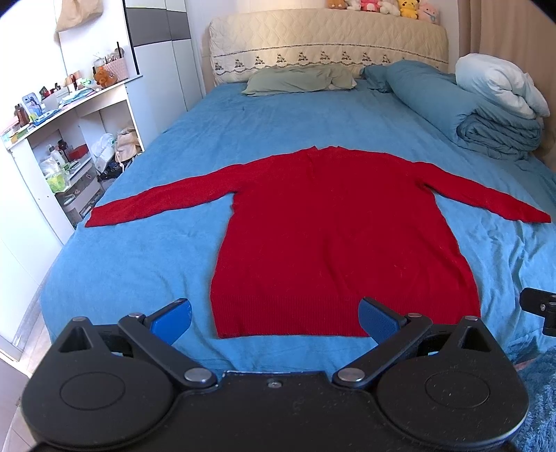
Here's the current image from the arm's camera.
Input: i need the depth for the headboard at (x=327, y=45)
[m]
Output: The depth is 1.390 meters.
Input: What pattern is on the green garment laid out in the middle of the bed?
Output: It's red and plain, not green
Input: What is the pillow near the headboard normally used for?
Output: It is used to support the head while sleeping.
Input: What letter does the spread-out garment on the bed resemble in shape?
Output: The letter T
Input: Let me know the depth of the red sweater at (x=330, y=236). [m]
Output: Estimated at 0.438 meters.
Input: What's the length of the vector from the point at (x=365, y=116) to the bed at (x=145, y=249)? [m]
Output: It comes to 0.917 meters.
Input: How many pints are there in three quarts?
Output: Six pints
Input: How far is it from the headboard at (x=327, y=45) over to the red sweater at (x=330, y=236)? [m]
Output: Looks like 1.644 meters.
